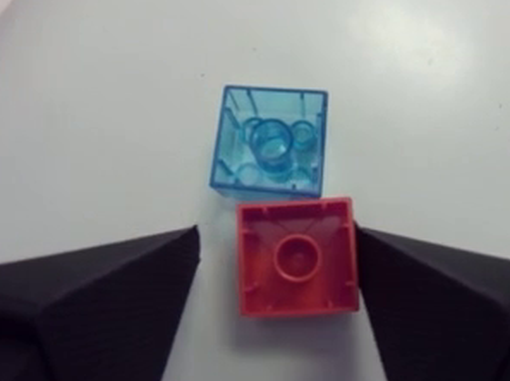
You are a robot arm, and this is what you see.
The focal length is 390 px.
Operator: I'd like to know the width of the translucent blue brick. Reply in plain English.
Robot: Probably around 3.1 centimeters.
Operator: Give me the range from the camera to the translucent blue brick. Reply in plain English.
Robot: Maybe 11.5 centimeters.
